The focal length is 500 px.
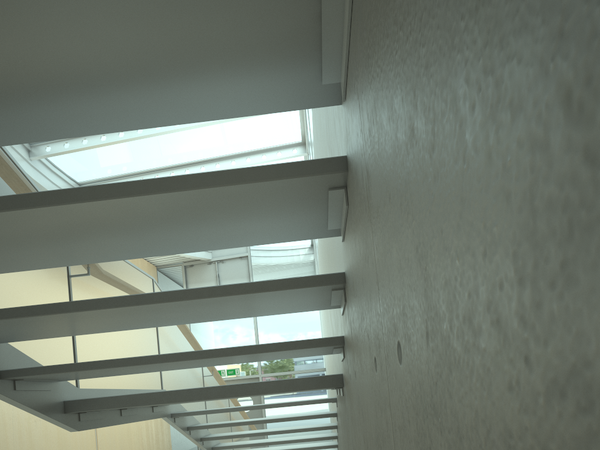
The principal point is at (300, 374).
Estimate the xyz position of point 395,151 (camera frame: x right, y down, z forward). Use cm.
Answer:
(11, -25, 56)

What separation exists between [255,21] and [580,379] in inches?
36.9

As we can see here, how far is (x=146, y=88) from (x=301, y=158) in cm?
988

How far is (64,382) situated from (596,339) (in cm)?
290

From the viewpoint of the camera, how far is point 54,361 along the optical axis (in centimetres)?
268

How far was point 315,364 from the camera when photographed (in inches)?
570

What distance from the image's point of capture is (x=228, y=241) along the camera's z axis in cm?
158

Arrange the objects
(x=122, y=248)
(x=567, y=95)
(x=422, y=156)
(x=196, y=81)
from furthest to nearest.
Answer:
(x=122, y=248), (x=196, y=81), (x=422, y=156), (x=567, y=95)

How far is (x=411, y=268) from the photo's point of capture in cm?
53

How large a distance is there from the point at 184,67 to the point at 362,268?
1.73 feet

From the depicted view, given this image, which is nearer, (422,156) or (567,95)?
(567,95)

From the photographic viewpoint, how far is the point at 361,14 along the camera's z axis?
0.71 meters

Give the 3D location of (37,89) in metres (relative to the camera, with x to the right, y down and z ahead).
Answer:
(-0.53, -0.57, 1.00)

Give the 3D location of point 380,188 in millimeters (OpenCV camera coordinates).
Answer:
(112, -257, 690)

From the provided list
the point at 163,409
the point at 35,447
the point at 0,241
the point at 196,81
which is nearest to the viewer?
the point at 196,81

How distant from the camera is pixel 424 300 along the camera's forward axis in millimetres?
482

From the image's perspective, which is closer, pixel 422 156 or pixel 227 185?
pixel 422 156

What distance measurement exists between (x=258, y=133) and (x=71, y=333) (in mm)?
7928

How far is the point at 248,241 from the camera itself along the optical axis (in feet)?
5.25

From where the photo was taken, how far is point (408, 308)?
22.4 inches

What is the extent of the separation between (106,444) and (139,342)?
709 centimetres

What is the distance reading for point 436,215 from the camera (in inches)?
16.0

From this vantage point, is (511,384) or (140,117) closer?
(511,384)
